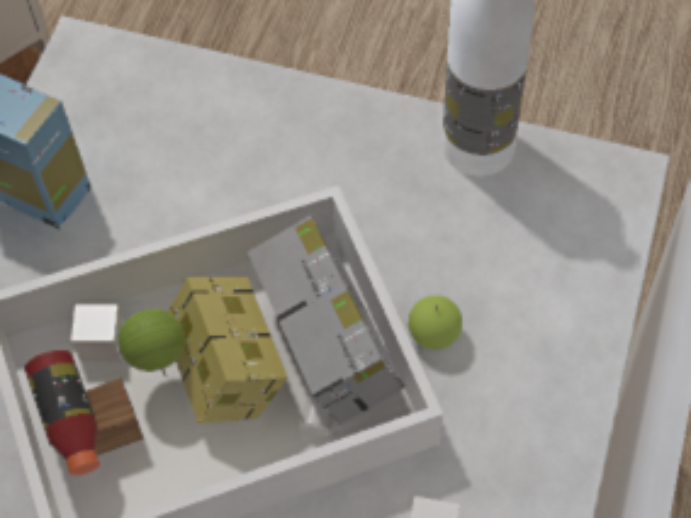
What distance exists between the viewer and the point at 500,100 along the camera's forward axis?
1.401 metres

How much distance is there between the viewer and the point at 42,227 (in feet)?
4.877

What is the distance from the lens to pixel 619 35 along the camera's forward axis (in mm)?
2642

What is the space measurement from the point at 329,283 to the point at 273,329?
0.410ft

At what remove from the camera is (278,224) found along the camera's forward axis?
55.81 inches

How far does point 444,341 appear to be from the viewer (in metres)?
1.355

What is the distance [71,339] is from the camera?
135.2 centimetres

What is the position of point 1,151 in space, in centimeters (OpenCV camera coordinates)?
(-36.2, -11.1, 139.5)

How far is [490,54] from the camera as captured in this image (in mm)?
1336

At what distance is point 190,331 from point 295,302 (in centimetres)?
11.1

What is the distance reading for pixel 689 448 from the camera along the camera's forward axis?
2.136 metres

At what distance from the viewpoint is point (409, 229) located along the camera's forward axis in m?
1.474

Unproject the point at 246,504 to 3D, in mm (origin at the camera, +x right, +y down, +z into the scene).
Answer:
(-99, 246, 1270)

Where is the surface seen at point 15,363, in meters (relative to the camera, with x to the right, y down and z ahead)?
(-0.352, 0.113, 1.389)
